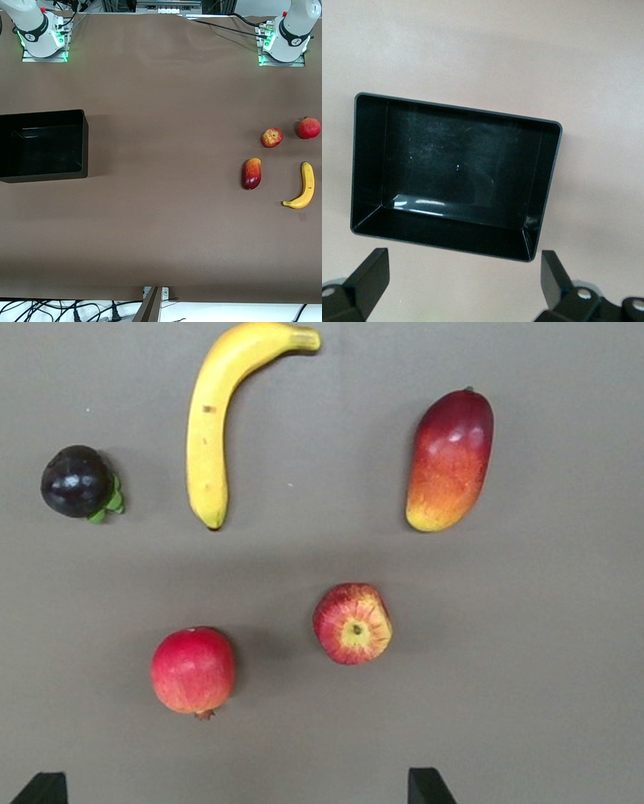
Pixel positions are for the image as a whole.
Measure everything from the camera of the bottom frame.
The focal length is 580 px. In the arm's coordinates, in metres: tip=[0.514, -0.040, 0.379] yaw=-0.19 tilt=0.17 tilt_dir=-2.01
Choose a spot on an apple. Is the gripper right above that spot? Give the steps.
Apple: at (352, 623)
Spot straight below the gripper: (284, 528)
Offset right in the image ≈ 0.059 m
Offset up in the image ≈ -0.072 m
Image right, in the arm's axes = (cos(yaw), sin(yaw)) = (cos(-0.19), sin(-0.19)) = (0.982, -0.189)
Image up, in the arm's axes = (-sin(yaw), cos(yaw)) = (0.189, 0.982)
Move = offset right × image right + offset up × image up = 0.059 × (0.982, -0.189) + (-0.072) × (0.189, 0.982) = (0.044, -0.082) m
Target = tip + move = (0.514, -0.040) + (0.044, -0.082) = (0.558, -0.122) m
Distance to move = √(0.044² + (-0.082)²) = 0.093 m
Lined up (within 0.02 m)? 0.093 ≥ 0.02, so no
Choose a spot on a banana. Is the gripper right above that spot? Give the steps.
Banana: at (213, 413)
Spot straight below the gripper: (284, 528)
Offset right in the image ≈ -0.056 m
Offset up in the image ≈ 0.104 m
Image right, in the arm's axes = (cos(yaw), sin(yaw)) = (cos(-0.19), sin(-0.19)) = (0.982, -0.189)
Image up, in the arm's axes = (-sin(yaw), cos(yaw)) = (0.189, 0.982)
Move = offset right × image right + offset up × image up = -0.056 × (0.982, -0.189) + 0.104 × (0.189, 0.982) = (-0.035, 0.113) m
Target = tip + move = (0.514, -0.040) + (-0.035, 0.113) = (0.479, 0.073) m
Distance to move = √((-0.035)² + 0.113²) = 0.118 m
Lined up (within 0.02 m)? 0.118 ≥ 0.02, so no
